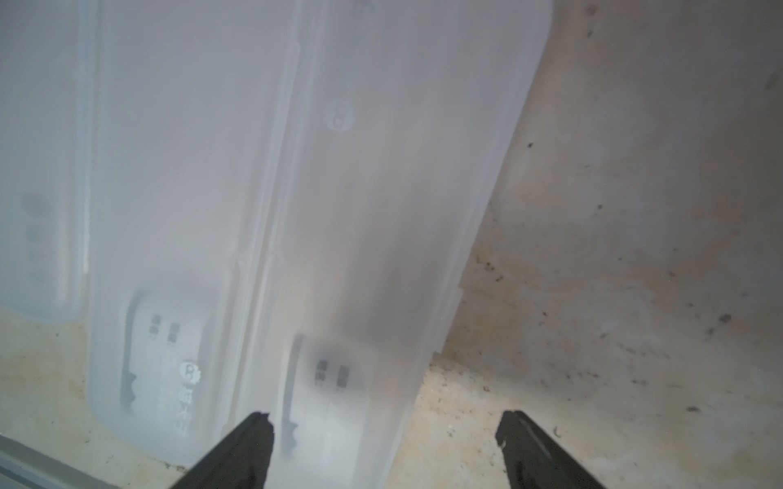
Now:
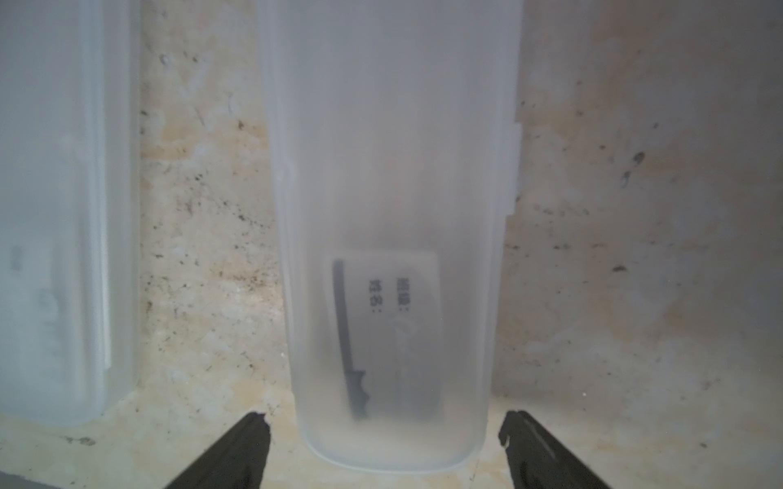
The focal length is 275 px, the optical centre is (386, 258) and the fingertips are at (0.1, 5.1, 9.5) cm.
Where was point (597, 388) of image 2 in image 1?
out of view
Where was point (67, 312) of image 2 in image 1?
[205, 378]
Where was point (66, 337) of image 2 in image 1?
[200, 397]
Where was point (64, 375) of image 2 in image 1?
[191, 425]
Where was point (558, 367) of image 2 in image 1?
[622, 483]
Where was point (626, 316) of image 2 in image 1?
[695, 451]
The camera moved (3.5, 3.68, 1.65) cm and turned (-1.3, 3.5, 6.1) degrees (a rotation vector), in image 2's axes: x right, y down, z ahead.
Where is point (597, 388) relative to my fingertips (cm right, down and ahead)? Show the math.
In image 1: out of view, so can't triangulate
Depth by eye: about 11.2 cm
Right of the camera: about 8.6 cm
Down from the camera: about 5.0 cm
From the fingertips = (right, down, depth) - fingertips = (8.6, 5.0, 11.2) - (0.1, 5.1, 9.5) = (8.5, -0.1, 1.7) cm
Between the fingers? no
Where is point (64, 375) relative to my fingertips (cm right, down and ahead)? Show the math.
In image 1: (191, 425)
Lens distortion: small
Corrected for the turn = (191, 425) rotated by (1.3, -3.5, -6.1) degrees = (187, 445)
Parallax in x = 187 - 64 = 123 px
Pixels from centre = 187 - 386 = -199 px
Depth = (focal length * move right - pixels from centre * move ahead) / parallax = (275 * 3.5 - (-199) * 1.65) / 123 = (962.5 - (-328.35)) / 123 = 1290.85 / 123 = 10.5 cm
Right of the camera: about -12.4 cm
Down from the camera: about 4.1 cm
From the fingertips = (right, down, depth) - fingertips = (-12.4, 4.1, 10.5) - (0.1, 5.1, 9.5) = (-12.5, -1.0, 1.0) cm
Between the fingers? no
